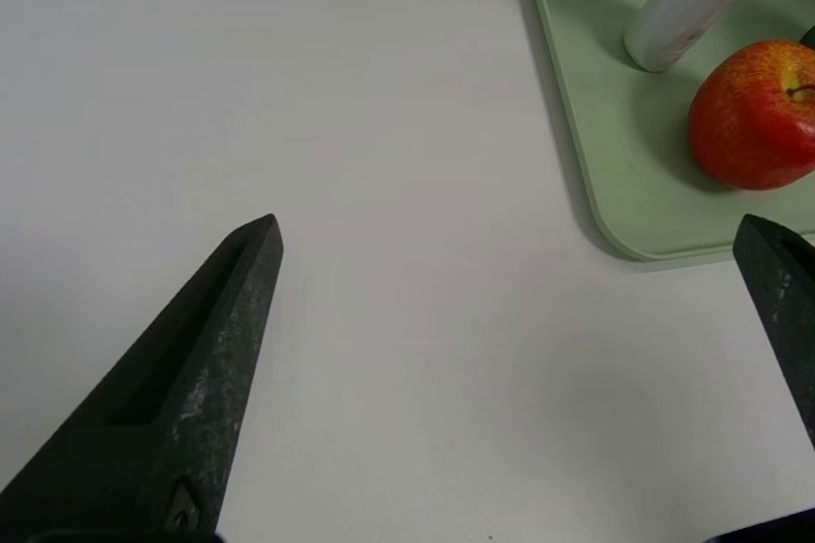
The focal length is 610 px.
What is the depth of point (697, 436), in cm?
31.8
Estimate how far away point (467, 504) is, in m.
0.282
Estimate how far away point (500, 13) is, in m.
0.375
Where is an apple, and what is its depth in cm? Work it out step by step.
Position in the image: (770, 114)
Endpoints: (723, 62), (811, 171)
Apparent span = sqrt((811 - 723)**2 + (171 - 62)**2) = 140 px
Actual span ~ 7.4 cm
Distance = focal length * actual span / apparent span = 610 * 7.4 / 140 = 32.2 cm
